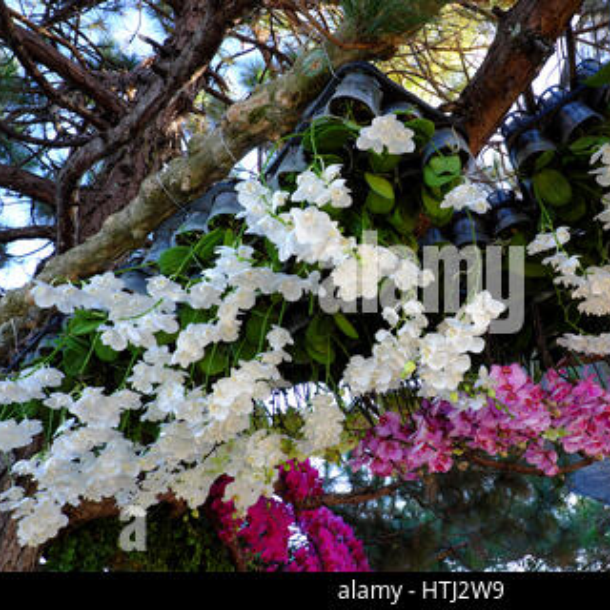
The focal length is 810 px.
sensor-to-black hanging pot at (525, 142) distance - 1.50 m
longest side of the white orchid blossom cluster at (424, 349) - 0.27 m
the hanging basket at (357, 98) span across - 0.10 m
farther of the hanging basket at (357, 98) and the magenta flower cluster at (578, 406) - the magenta flower cluster
the white orchid blossom cluster at (424, 349) depth estimate - 1.23 m
3D dist the white orchid blossom cluster at (424, 349) to the black hanging pot at (525, 142) - 0.50 m
